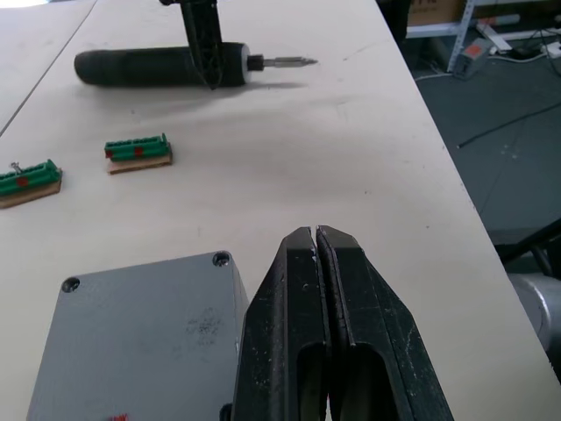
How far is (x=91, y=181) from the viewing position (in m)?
0.266

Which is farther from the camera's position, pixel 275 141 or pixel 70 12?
pixel 70 12

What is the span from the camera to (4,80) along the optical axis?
0.368 m

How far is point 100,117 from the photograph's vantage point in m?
0.313

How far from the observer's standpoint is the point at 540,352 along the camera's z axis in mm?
173

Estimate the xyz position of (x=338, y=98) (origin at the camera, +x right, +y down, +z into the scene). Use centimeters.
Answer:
(5.3, -10.2, 31.7)

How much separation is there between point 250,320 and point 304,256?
19mm

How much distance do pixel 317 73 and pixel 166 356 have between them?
29.8 centimetres

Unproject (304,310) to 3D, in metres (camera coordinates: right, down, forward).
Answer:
(0.004, 0.018, 0.063)

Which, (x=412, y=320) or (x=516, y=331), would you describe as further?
(x=516, y=331)

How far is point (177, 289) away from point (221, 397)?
0.047 metres

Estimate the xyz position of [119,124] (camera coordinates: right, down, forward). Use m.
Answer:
(-0.144, -0.076, 0.305)

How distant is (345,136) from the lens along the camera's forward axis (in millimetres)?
283

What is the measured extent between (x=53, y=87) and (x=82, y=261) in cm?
23.5

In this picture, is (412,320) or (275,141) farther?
(275,141)

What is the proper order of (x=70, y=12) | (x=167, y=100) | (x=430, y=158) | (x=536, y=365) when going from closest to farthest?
1. (x=536, y=365)
2. (x=430, y=158)
3. (x=167, y=100)
4. (x=70, y=12)

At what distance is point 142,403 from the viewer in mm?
118

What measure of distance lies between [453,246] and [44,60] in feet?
1.516

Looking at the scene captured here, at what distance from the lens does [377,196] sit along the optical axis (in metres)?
0.242

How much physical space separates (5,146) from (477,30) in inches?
70.51

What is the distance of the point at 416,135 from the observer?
282mm

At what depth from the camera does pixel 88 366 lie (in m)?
0.127

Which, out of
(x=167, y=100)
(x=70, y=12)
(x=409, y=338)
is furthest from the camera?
(x=70, y=12)
